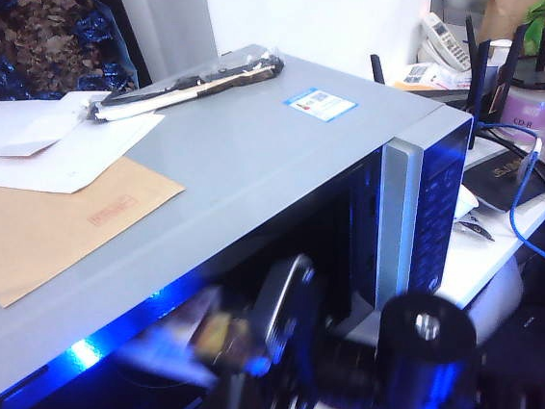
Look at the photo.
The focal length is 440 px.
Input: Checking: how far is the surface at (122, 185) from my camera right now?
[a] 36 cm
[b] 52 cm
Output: [a]
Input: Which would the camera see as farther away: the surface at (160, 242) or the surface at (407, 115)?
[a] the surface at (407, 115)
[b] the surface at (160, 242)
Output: [a]
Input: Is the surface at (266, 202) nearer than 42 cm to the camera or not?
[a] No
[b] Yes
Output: [b]
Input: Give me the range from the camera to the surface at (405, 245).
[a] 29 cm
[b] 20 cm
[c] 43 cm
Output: [c]
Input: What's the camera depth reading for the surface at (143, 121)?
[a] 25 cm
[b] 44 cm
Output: [b]
